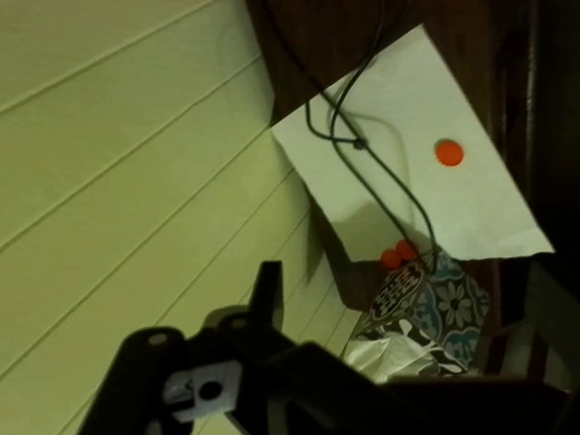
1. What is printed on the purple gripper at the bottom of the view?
The gripper is black, not purple, and no printing can be made out on it.
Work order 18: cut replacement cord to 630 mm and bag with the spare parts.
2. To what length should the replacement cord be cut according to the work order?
630 mm
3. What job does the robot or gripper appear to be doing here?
It seems to be set up for handling the small round pieces around the sheet, though no grasp is under way.
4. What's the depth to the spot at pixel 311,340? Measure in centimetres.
77.3
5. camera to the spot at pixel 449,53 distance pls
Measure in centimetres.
46.3
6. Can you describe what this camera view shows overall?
A sheet of white paper lies on a dark wooden surface beside a pale, grooved panel wall, with a dark cord running across it and small round orange-red pieces on and near it. A patterned item with floral and geometric designs sits close by. Part of a black gripper is visible in the foreground.
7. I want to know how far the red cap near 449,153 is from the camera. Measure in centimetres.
52.7
